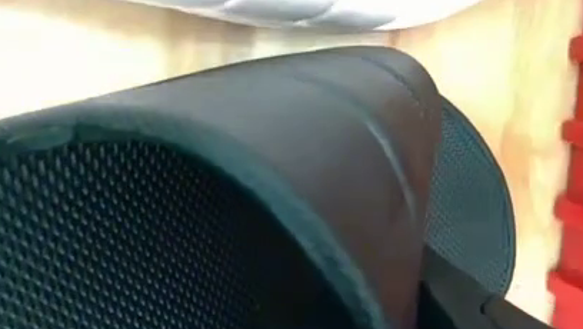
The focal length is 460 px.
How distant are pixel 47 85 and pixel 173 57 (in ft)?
0.105

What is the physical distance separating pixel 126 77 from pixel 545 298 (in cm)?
18.8

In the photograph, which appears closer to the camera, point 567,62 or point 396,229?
point 396,229

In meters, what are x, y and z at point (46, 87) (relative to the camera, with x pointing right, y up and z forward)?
(-0.062, 0.019, 0.125)

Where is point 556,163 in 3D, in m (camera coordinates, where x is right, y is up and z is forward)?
(0.111, 0.000, 0.182)

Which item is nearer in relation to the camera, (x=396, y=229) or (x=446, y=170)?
(x=396, y=229)

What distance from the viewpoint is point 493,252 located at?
16.5cm

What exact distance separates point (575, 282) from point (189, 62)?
6.65 inches

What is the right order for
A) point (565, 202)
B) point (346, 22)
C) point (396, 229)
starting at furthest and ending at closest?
point (565, 202), point (346, 22), point (396, 229)

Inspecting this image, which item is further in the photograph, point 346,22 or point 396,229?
point 346,22

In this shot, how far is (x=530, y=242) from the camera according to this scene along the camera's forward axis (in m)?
0.187

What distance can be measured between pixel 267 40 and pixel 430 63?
0.061 m

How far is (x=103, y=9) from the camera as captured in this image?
127 millimetres

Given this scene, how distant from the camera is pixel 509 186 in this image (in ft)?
0.594

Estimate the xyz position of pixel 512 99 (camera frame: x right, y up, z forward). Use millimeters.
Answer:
(88, 26, 175)

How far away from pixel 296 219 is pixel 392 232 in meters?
0.021

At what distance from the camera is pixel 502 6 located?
6.59 inches

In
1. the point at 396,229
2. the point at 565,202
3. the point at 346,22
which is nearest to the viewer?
the point at 396,229

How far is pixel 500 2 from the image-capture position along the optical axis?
0.167m

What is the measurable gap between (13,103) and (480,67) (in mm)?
150

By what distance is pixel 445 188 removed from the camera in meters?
0.157

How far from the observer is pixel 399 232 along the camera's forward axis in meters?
0.075

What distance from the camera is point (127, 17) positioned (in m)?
0.129
